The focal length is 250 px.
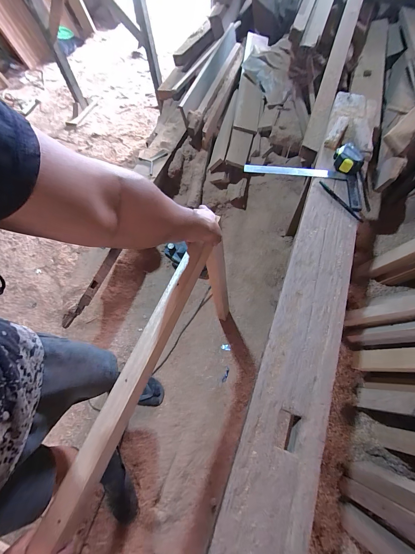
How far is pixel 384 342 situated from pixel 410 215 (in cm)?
58.2

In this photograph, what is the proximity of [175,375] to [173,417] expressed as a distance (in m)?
0.179

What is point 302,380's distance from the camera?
0.447m

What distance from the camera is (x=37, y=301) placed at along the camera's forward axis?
136.1 cm

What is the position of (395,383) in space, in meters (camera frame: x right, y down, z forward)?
(0.546, 0.307, 0.717)

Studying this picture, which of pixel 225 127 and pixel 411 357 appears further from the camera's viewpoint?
pixel 225 127

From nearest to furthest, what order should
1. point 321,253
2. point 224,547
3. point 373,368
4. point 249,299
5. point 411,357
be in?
1. point 224,547
2. point 321,253
3. point 411,357
4. point 373,368
5. point 249,299

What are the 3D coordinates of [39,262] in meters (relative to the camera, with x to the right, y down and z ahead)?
(-1.013, -0.086, 1.495)

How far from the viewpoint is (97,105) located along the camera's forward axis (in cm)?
211.9

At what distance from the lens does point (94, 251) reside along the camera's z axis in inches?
42.10

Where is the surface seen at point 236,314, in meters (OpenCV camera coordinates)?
(0.159, 0.207, 1.364)

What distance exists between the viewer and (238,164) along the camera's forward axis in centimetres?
130.7

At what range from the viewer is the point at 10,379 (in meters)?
0.368

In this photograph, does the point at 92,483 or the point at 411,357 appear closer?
the point at 92,483

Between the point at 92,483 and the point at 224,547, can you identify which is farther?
the point at 92,483

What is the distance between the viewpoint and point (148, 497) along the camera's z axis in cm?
98.9

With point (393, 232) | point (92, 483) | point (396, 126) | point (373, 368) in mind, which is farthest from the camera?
point (393, 232)

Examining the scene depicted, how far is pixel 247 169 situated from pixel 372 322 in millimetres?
613

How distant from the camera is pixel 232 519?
1.187 feet

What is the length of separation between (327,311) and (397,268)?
1.766 ft

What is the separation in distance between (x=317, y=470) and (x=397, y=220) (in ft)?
3.421

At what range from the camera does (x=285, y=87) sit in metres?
1.244

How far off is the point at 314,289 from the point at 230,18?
1915 mm
